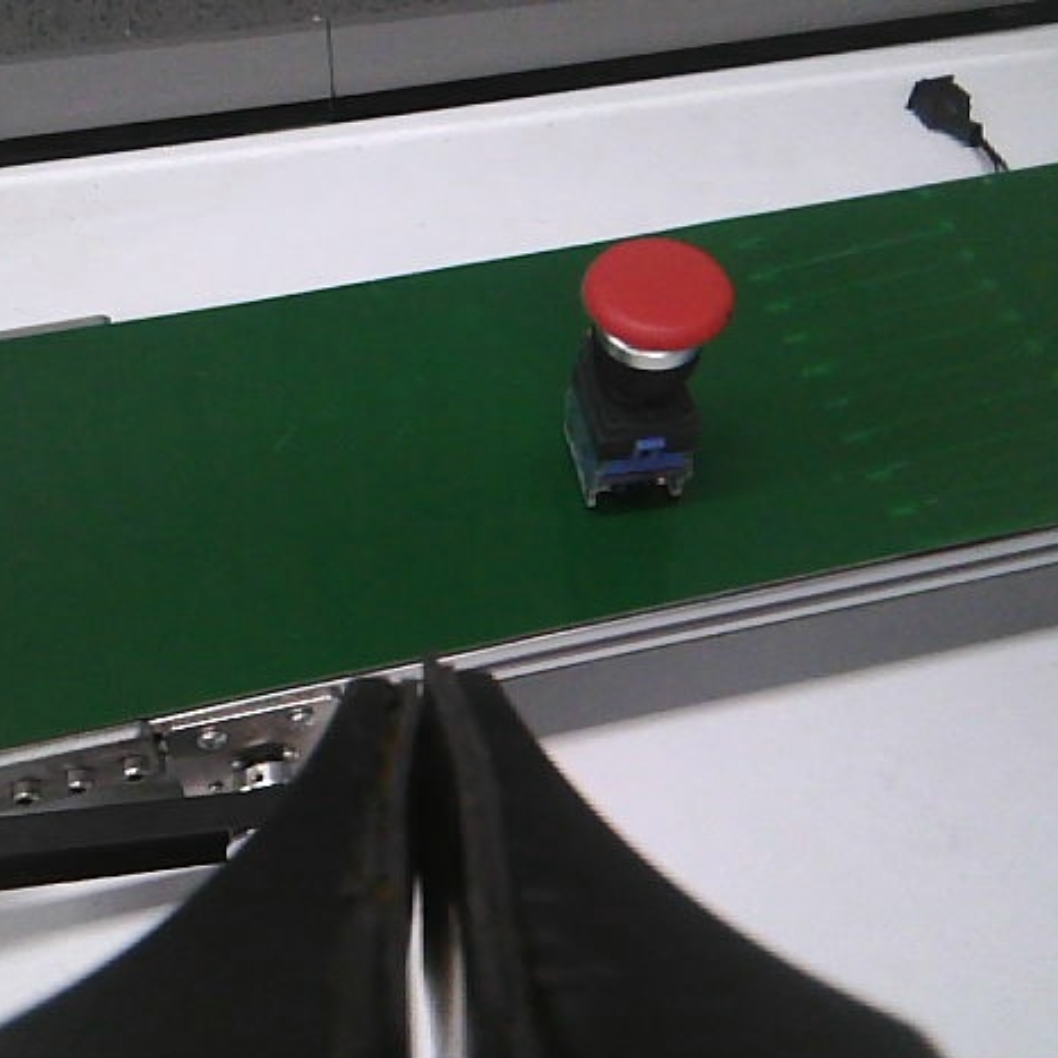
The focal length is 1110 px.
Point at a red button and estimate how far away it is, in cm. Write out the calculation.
Pixel: (655, 293)
Edges: (583, 294), (732, 294)
Apparent size = 732 - 583 = 149 px
Physical size ≈ 3.6 cm
Distance from the camera = focal length · physical size / apparent size = 1110 · 3.6 / 149 = 26.8 cm
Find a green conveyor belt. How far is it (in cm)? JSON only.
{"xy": [239, 499], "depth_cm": 34.0}
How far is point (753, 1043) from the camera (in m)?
0.058
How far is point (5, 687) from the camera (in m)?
0.304
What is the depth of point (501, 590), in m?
0.320
